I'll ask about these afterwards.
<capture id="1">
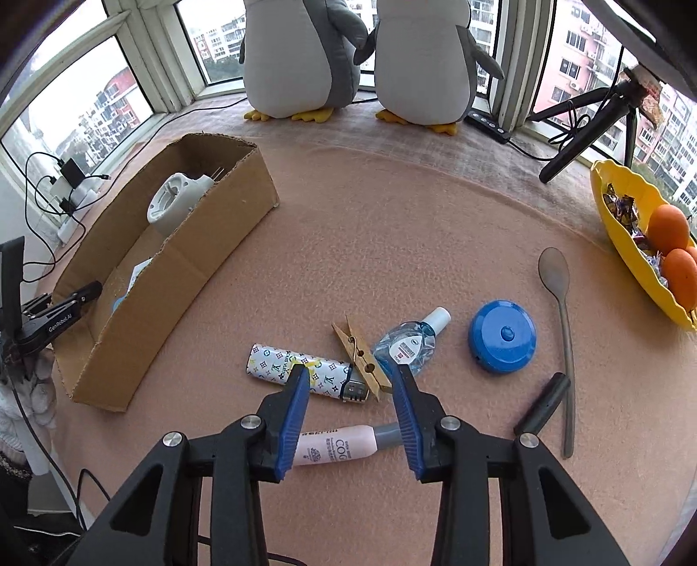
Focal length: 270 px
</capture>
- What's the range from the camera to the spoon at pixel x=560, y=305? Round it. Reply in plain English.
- It's roughly 17 cm from the lens.
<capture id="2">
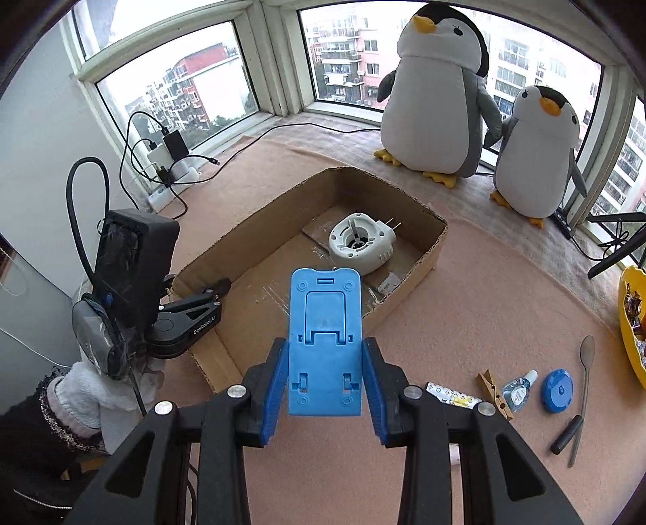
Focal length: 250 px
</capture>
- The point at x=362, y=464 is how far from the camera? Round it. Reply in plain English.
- Around 18 cm.
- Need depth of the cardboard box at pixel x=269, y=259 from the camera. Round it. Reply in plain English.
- The depth is 31 cm.
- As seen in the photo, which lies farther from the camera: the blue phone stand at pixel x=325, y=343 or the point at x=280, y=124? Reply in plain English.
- It's the point at x=280, y=124.
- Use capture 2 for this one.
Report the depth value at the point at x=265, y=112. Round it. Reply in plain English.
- Depth: 57 cm.
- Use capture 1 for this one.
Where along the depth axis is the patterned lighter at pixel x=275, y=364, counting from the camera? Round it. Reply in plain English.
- It's 17 cm away.
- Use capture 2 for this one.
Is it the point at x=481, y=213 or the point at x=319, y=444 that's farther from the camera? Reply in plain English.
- I'd go with the point at x=481, y=213.
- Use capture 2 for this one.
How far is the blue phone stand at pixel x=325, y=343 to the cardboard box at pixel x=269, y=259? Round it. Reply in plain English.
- I'd say 21 cm.
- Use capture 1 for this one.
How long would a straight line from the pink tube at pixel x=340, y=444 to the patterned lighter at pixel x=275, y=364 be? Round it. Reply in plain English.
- My estimate is 7 cm.
